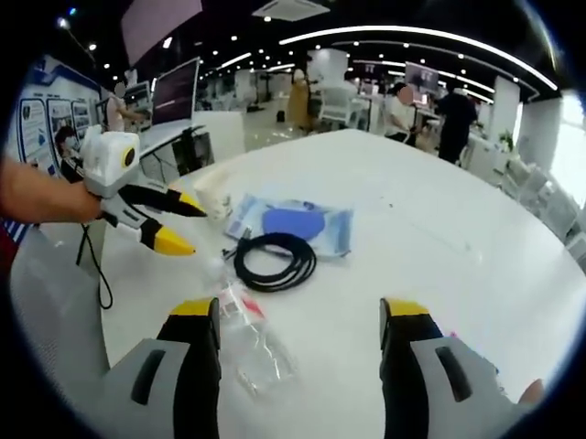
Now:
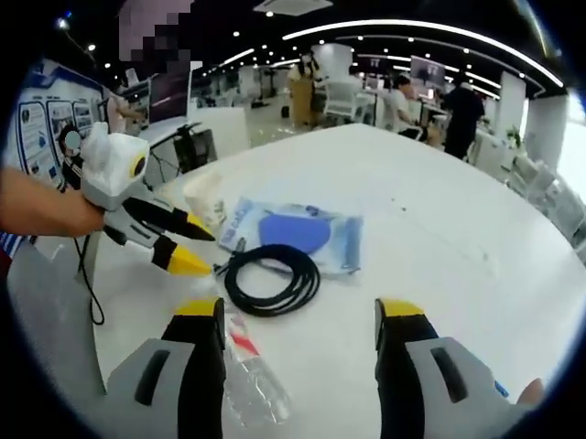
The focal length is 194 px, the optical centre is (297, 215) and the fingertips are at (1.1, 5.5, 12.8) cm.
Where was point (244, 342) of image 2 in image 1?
[252, 306]
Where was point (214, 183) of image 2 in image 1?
[221, 180]
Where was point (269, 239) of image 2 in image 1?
[271, 228]
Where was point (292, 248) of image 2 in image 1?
[292, 236]
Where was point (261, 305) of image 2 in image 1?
[265, 282]
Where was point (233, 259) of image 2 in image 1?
[240, 245]
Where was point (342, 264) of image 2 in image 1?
[336, 249]
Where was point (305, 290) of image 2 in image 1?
[303, 269]
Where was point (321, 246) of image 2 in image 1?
[317, 234]
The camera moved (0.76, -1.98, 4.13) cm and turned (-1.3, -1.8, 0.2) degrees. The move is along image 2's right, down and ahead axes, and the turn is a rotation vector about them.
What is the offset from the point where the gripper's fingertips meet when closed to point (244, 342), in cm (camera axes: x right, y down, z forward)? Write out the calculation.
Match in image 1: (252, 306)
Lens distortion: too large to triangulate
Depth by eye ~ 13.3 cm
Right of the camera ~ -4.4 cm
Down from the camera ~ 10.7 cm
From the fingertips = (right, down, depth) - fingertips = (-4.4, 10.7, 13.3) - (1.1, 5.5, 12.8) = (-5.5, 5.2, 0.5) cm
If I closed now, would that point be between the fingertips? no
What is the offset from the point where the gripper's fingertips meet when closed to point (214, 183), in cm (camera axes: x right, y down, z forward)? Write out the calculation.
Match in image 1: (221, 180)
Lens distortion: too large to triangulate
Depth by eye ~ 28.0 cm
Right of the camera ~ -12.9 cm
Down from the camera ~ -5.0 cm
From the fingertips = (right, down, depth) - fingertips = (-12.9, -5.0, 28.0) - (1.1, 5.5, 12.8) = (-14.0, -10.5, 15.2) cm
If I closed now, would that point be between the fingertips? no
